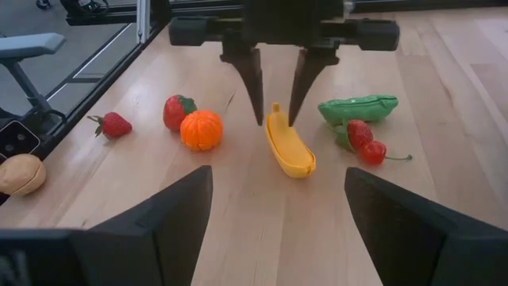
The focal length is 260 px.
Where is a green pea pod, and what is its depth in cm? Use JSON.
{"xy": [369, 108], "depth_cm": 30.4}
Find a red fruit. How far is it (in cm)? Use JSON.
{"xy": [178, 106], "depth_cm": 32.9}
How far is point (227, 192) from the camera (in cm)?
27.9
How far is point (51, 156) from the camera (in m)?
0.351
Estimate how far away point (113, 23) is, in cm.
67.2
